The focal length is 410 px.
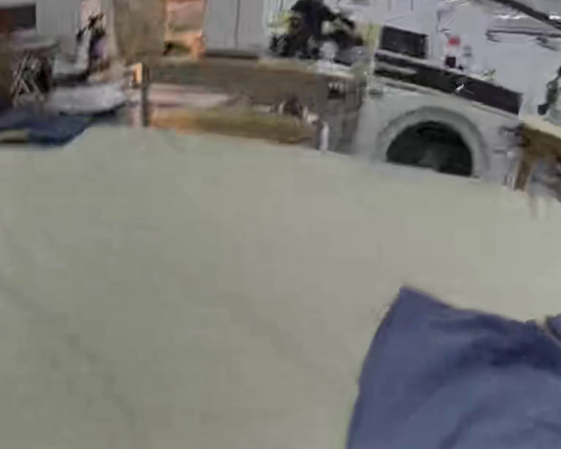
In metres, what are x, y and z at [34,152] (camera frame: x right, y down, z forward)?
(-0.499, -0.170, 0.763)

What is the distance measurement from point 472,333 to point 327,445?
211mm

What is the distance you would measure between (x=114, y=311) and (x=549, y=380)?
1.457 ft

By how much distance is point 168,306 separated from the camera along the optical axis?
0.381 meters

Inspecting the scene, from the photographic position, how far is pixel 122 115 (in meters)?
3.623

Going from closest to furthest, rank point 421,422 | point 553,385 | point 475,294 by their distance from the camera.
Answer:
point 421,422 < point 553,385 < point 475,294

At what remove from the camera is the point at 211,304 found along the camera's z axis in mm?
395

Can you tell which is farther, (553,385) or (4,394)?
(553,385)

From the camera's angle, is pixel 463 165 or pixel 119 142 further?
pixel 463 165

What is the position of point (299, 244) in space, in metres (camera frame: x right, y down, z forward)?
(0.025, 0.025, 0.540)

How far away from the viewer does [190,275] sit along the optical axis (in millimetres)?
433

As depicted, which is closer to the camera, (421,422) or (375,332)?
(421,422)

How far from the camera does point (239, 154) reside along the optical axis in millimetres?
895

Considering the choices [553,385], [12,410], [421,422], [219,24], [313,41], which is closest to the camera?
[12,410]

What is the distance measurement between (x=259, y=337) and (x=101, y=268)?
0.193 meters

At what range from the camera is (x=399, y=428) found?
0.918 feet

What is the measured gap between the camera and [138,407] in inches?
10.50

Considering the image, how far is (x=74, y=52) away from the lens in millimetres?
3263

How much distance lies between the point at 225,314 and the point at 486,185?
910 mm

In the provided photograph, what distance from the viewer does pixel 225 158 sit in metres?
0.848

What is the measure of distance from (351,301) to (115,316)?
24.4cm

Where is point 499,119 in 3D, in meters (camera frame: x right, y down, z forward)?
(0.791, -0.413, 1.382)

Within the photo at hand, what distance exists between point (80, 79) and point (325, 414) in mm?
3868
